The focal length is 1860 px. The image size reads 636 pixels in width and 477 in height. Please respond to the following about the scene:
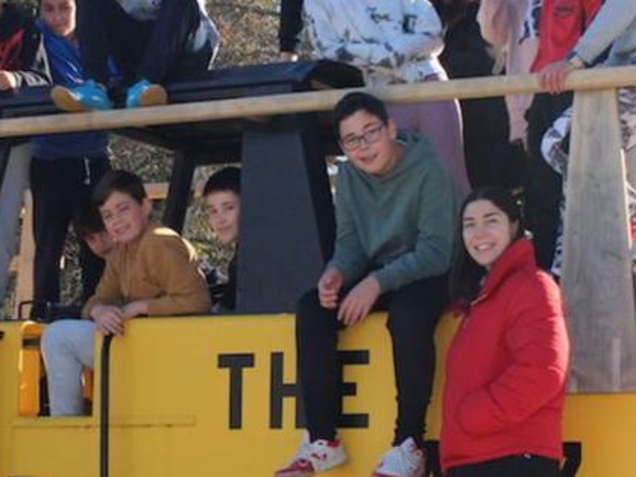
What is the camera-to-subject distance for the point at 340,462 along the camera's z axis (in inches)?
239

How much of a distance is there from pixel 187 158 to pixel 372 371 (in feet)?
7.21

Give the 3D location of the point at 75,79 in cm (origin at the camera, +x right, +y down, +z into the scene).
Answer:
(-116, -76, 887)

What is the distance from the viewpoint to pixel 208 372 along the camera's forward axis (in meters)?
6.42

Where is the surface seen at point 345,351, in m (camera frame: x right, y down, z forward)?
(0.09, 0.37, 6.19)

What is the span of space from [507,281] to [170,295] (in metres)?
1.57

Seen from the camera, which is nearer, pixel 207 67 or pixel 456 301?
pixel 456 301

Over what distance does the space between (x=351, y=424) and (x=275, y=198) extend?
940 mm

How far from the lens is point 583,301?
5.98m

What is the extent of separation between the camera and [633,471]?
227 inches

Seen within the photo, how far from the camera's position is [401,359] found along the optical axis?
19.5 ft

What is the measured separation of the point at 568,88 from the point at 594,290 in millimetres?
655

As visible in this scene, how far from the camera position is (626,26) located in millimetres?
6635

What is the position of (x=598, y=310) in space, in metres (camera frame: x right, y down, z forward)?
(0.88, 0.23, 5.93)

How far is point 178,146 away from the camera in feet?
25.9

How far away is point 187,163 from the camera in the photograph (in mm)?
8088

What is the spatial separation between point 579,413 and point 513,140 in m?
2.24

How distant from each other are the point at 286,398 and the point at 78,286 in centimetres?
1284

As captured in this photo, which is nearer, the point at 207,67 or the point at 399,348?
the point at 399,348

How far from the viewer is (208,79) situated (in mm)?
6923

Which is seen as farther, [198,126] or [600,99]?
[198,126]
